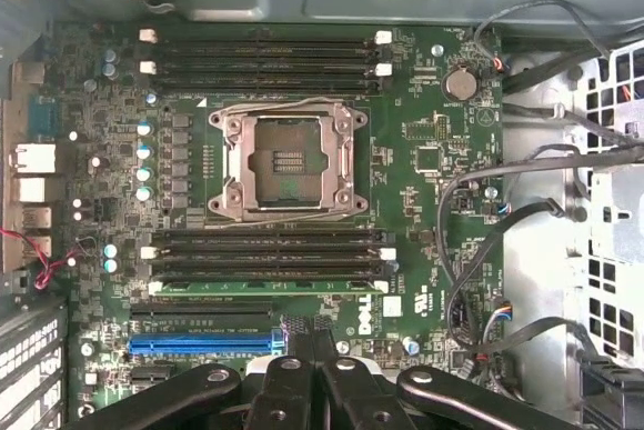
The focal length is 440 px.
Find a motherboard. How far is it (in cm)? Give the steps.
Position in the image: (258, 171)
Endpoints: (26, 222), (435, 217)
Size in the image = sqrt((435 - 26)**2 + (222 - 217)**2) = 409 px
Actual size ~ 25.9 cm
Depth = focal length * actual size / size in the image = 440 * 25.9 / 409 = 27.9 cm
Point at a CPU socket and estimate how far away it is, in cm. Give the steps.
Position in the image: (287, 149)
Endpoints: (224, 161), (352, 158)
Size in the image = sqrt((352 - 224)**2 + (161 - 158)**2) = 128 px
Actual size ~ 8.2 cm
Depth = focal length * actual size / size in the image = 440 * 8.2 / 128 = 28.2 cm
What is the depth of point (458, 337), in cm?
28.3
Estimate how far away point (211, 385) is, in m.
0.088
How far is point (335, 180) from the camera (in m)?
0.281
